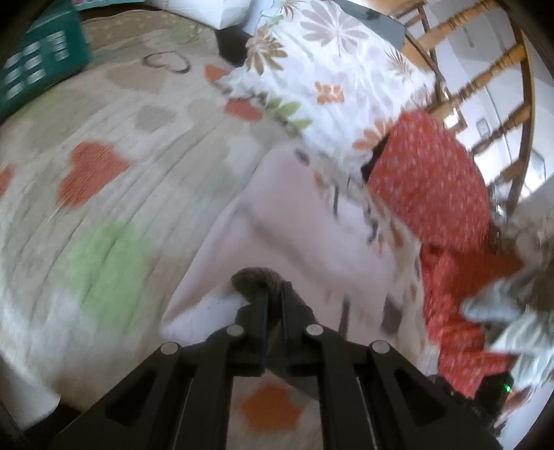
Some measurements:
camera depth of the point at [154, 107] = 9.3 in
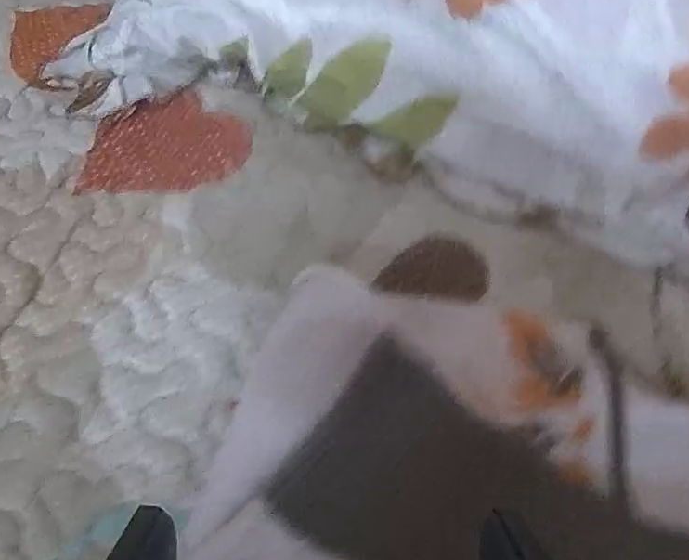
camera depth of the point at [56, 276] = 8.4 in
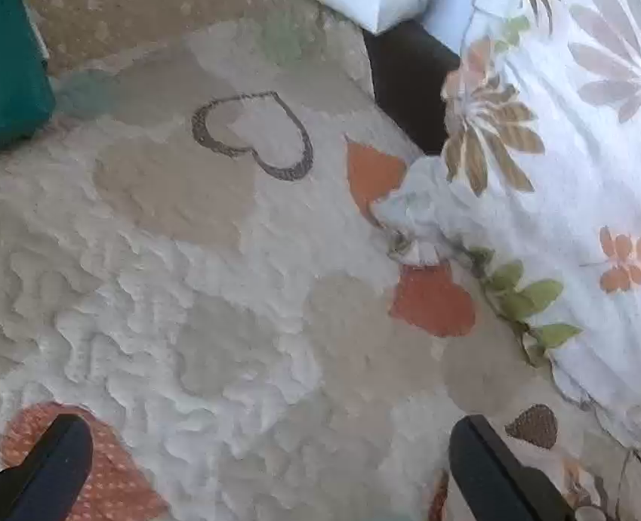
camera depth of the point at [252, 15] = 17.5 in
